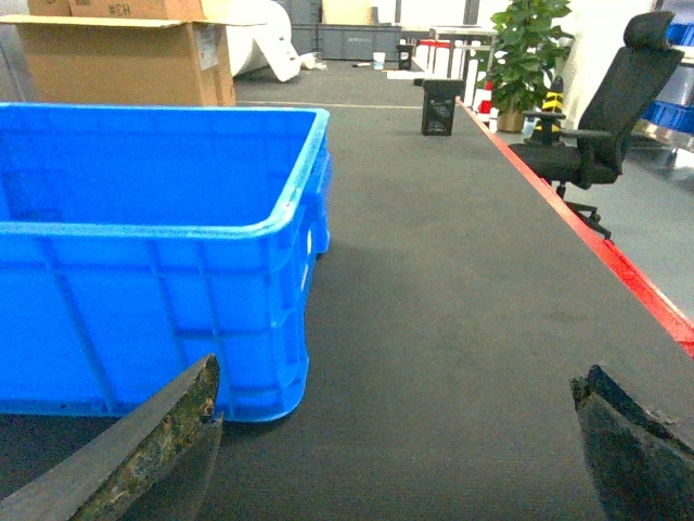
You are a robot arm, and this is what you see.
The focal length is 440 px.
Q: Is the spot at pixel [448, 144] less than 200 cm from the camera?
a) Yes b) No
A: a)
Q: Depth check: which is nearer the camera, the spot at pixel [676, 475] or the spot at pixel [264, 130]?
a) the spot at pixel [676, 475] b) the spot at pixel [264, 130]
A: a)
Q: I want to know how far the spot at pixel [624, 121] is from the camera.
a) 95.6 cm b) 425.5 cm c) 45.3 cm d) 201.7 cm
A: d)
